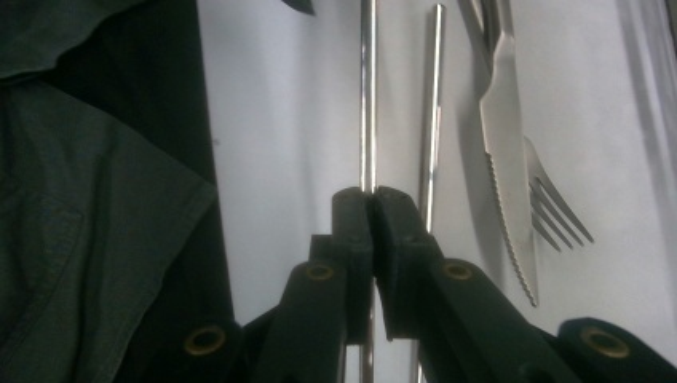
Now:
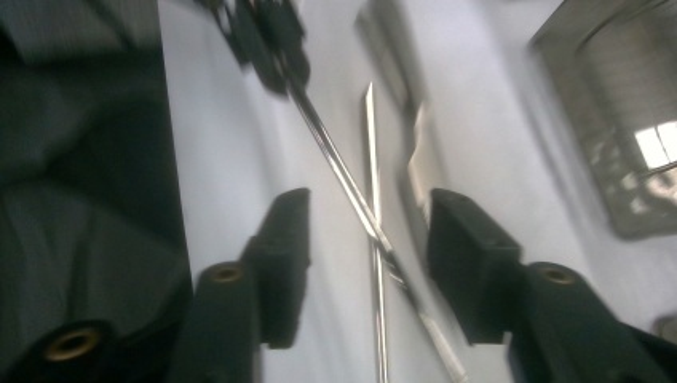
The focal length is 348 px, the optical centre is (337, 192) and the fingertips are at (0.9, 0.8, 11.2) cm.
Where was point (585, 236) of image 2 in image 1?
[668, 208]
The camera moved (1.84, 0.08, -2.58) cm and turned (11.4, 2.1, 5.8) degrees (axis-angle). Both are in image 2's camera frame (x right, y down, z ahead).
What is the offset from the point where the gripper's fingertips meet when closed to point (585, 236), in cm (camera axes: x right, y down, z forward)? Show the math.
Same point in image 1: (668, 208)
Lens distortion: small
With the camera's turn undone = (668, 208) rotated by (-11.4, -2.1, -5.8) degrees = (654, 244)
Shift in x = 654 - 585 = 69 px
Pixels from centre = 654 - 337 = 317 px
Depth = (focal length * move right - pixels from centre * move ahead) / shift = (348 * 1.84 - 317 * (-2.58)) / 69 = (640.32 - (-817.86)) / 69 = 1458.18 / 69 = 21.1 cm
Right of the camera: about 15.2 cm
Down from the camera: about 2.7 cm
Offset = (right, down, depth) - fingertips = (15.2, 2.7, 21.1) - (0.9, 0.8, 11.2) = (14.3, 1.9, 9.9) cm
Between the fingers? no
